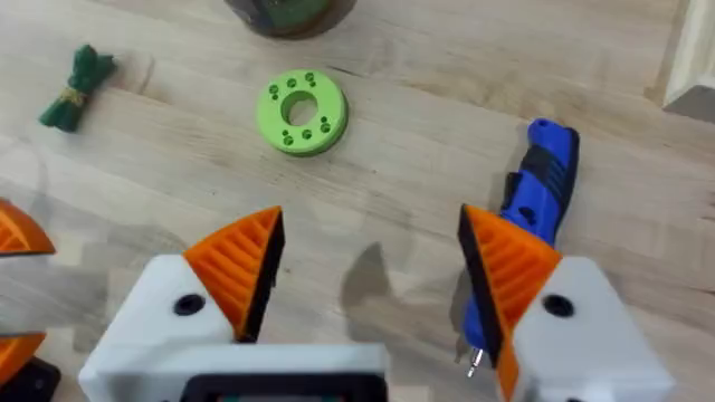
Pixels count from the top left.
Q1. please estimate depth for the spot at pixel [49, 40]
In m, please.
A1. 0.485m

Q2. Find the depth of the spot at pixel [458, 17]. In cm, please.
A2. 42.1cm

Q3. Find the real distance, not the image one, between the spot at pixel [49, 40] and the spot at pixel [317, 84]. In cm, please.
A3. 34.5cm

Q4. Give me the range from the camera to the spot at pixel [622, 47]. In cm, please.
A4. 39.2cm

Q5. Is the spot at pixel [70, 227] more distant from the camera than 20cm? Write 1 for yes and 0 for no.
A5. 1

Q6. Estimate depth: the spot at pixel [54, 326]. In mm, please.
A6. 412mm

